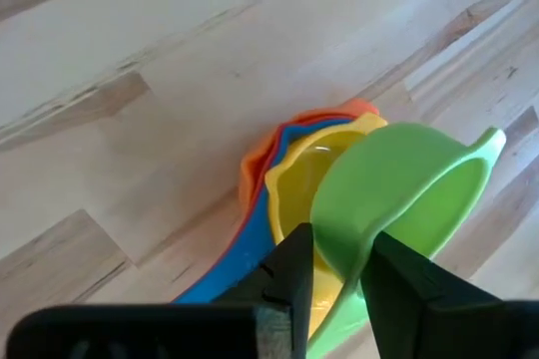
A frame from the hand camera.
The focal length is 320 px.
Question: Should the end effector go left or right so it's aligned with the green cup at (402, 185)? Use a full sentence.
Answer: In this image, the green cup at (402, 185) sits on the gripper's right.

